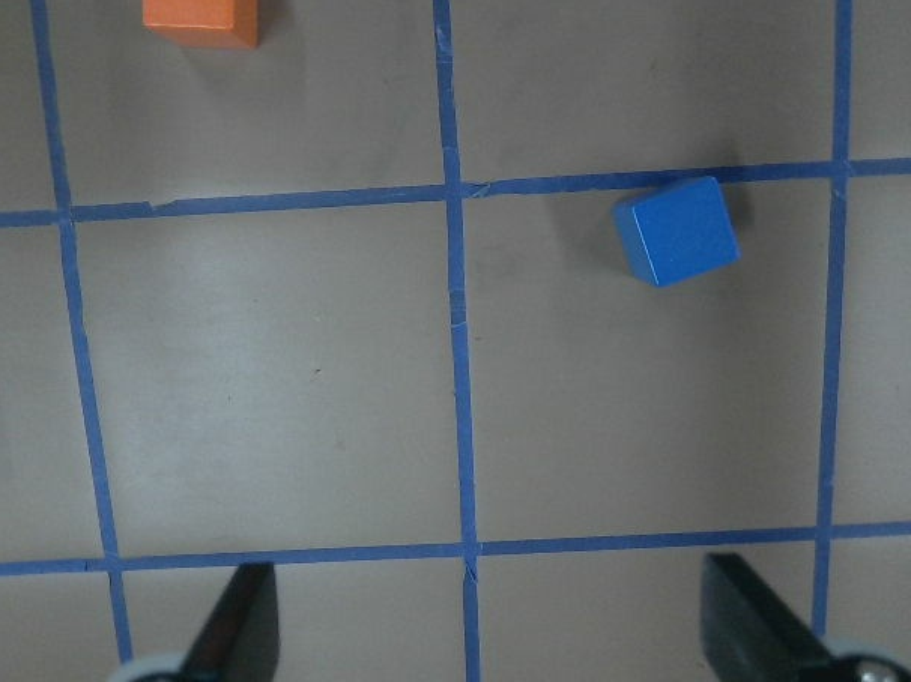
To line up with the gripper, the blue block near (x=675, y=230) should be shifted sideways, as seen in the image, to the left.
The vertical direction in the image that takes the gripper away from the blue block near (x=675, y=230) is down.
